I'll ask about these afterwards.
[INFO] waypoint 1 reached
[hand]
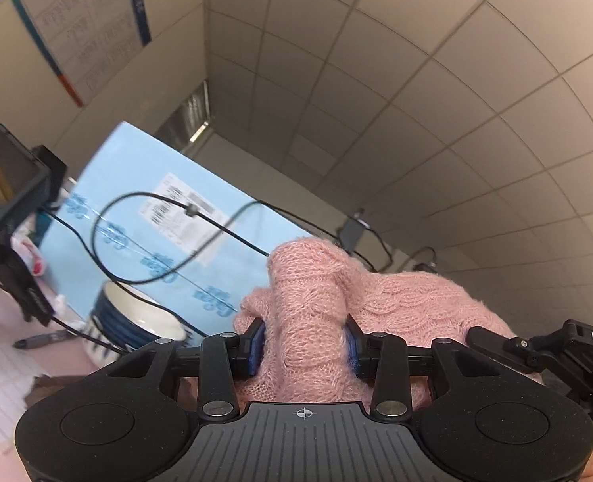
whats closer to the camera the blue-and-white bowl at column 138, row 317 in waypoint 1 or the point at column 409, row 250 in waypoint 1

the blue-and-white bowl at column 138, row 317 in waypoint 1

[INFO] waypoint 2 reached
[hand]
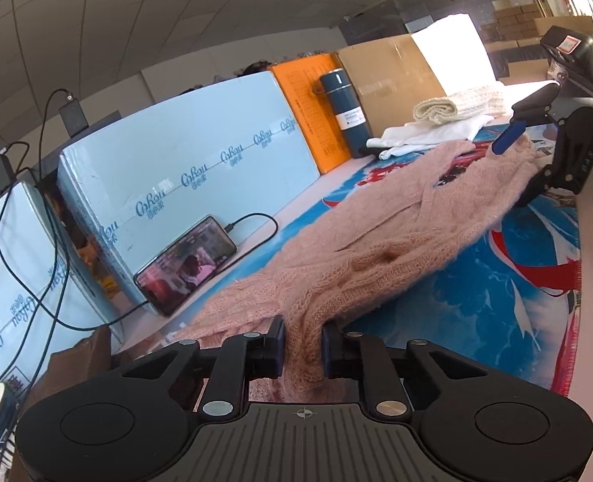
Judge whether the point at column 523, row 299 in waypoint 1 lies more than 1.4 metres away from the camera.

yes

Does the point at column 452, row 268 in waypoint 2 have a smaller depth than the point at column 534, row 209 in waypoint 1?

yes

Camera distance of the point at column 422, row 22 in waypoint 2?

4.5 metres

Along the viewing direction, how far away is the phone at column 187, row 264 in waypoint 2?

0.4 metres

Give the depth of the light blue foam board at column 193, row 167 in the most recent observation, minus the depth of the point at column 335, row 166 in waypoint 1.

-3.0 metres

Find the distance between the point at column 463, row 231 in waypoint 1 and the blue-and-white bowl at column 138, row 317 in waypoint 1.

3.4 metres

